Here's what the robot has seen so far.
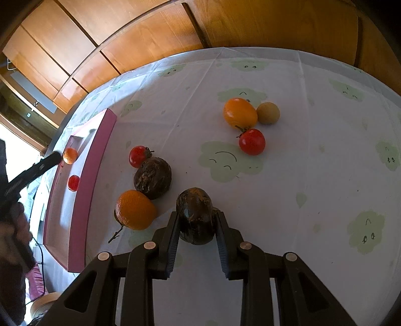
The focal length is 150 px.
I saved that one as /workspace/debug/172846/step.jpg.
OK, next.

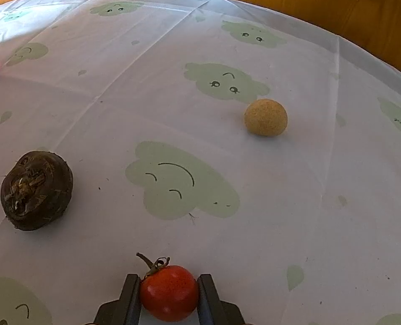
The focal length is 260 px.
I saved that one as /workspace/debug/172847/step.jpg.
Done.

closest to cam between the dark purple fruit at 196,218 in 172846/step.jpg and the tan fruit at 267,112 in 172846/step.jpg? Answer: The dark purple fruit
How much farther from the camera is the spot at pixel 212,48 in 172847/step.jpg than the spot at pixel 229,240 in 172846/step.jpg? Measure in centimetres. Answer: 13.7 cm
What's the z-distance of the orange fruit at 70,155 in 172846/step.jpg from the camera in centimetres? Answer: 25.5 cm
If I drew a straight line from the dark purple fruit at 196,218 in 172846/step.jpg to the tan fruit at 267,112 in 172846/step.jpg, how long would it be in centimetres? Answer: 12.6 cm
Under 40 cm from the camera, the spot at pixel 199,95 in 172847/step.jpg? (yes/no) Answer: Yes
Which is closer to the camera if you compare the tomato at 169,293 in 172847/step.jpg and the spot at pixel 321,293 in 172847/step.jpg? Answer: The tomato at 169,293 in 172847/step.jpg
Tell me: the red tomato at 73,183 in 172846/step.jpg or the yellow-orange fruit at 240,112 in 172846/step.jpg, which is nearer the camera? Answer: The yellow-orange fruit
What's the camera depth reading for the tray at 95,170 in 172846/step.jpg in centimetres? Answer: 21.2 cm
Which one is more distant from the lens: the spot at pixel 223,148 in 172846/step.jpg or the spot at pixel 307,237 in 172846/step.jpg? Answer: The spot at pixel 223,148 in 172846/step.jpg
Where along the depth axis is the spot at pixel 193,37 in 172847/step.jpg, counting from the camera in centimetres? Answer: 22.8 cm
